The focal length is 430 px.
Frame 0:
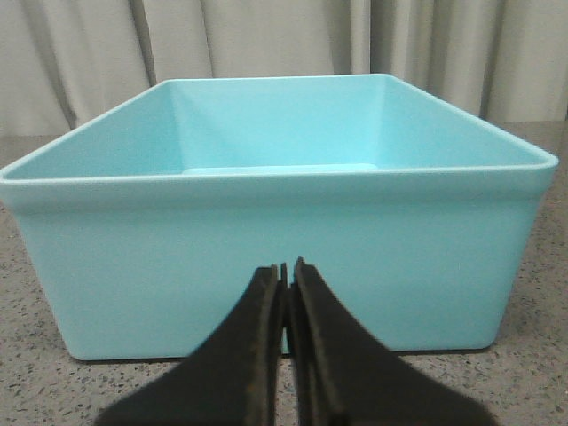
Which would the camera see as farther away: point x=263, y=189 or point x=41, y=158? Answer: point x=41, y=158
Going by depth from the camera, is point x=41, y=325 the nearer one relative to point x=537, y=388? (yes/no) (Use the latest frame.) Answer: no
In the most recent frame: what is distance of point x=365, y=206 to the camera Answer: about 181 mm
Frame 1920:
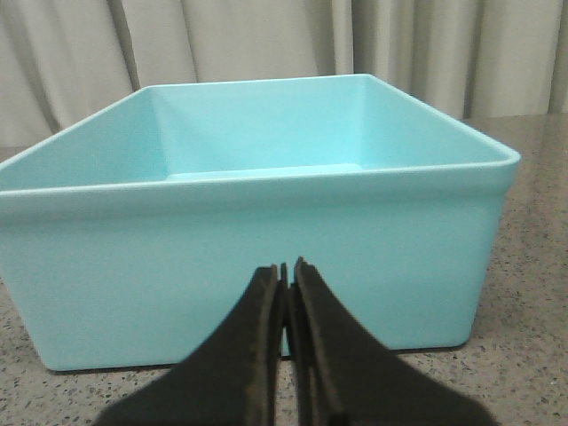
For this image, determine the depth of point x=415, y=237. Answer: about 190 mm
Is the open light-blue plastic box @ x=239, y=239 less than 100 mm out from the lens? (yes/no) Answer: no
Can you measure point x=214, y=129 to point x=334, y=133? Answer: about 132 mm
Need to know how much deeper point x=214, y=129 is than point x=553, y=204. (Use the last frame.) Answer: about 102 mm
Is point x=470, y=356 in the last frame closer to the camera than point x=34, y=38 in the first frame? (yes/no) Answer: yes
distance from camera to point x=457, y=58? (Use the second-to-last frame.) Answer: about 665 mm
